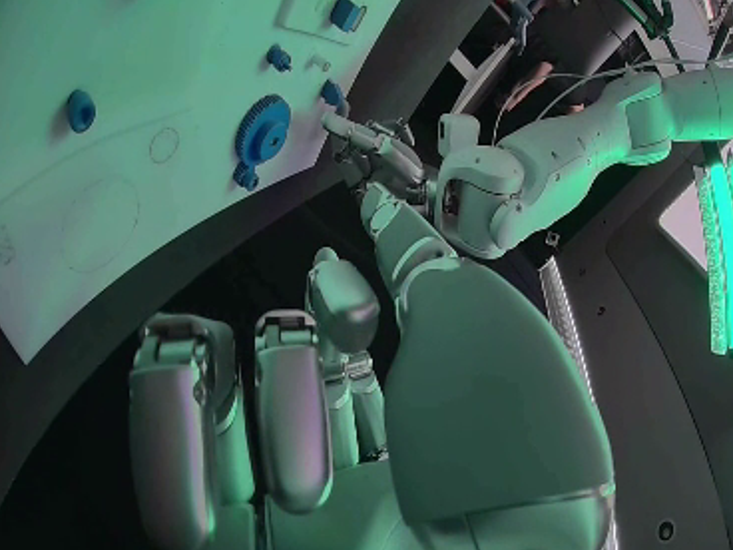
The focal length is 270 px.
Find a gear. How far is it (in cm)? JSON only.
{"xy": [263, 134], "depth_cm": 20.1}
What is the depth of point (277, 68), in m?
0.166
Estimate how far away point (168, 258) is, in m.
0.204
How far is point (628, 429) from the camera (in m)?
1.057
